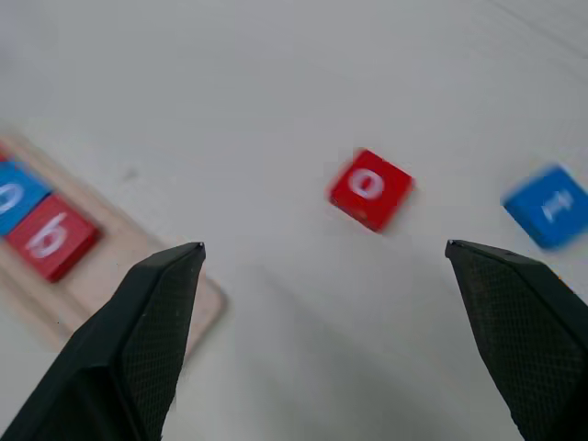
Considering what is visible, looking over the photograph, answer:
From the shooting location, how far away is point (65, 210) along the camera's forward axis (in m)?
0.187

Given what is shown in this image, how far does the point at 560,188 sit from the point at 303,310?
0.152 m

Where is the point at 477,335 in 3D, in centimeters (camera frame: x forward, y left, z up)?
(8.9, -4.7, -2.9)

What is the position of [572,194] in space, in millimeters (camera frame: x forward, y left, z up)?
(191, -152, 14)

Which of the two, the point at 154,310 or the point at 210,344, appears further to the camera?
the point at 210,344

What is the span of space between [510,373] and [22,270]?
213 mm

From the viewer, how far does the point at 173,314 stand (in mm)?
79

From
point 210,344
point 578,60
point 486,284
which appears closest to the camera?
point 486,284

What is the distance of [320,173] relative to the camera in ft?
0.673

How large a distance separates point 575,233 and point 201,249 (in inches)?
7.49

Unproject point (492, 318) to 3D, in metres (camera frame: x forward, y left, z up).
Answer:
(0.082, -0.046, -0.022)

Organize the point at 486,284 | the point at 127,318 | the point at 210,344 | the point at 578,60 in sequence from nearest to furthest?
the point at 127,318, the point at 486,284, the point at 210,344, the point at 578,60

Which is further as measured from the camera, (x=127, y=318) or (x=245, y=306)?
(x=245, y=306)

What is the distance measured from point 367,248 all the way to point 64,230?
157 millimetres

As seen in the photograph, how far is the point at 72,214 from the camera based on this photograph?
0.611 ft

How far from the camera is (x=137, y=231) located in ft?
0.636

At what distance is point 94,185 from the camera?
0.669 ft

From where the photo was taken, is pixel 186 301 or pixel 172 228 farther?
pixel 172 228

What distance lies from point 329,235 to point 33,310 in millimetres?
156

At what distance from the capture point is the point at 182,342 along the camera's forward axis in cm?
8.6

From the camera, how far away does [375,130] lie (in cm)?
21.4

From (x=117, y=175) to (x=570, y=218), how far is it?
0.247 metres

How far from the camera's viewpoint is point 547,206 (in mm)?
188
